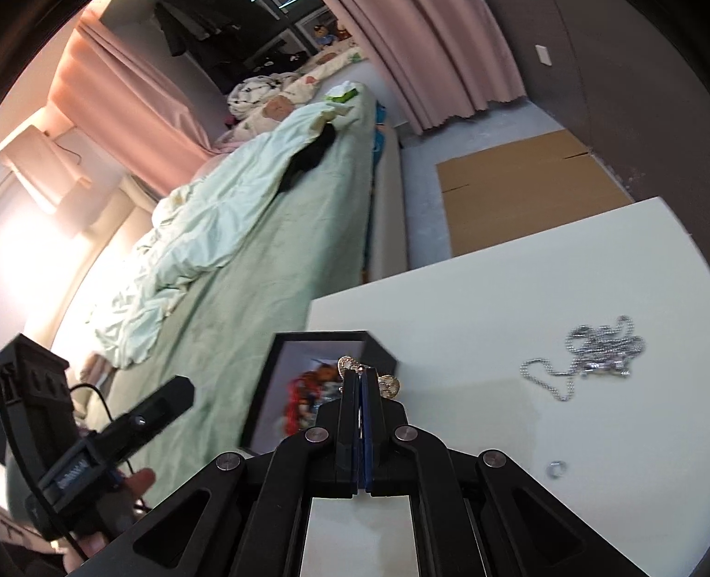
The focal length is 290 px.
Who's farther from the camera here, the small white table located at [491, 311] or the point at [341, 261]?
That's the point at [341, 261].
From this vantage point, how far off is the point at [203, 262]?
Around 658 millimeters.
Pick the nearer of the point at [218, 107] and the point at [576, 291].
That's the point at [576, 291].
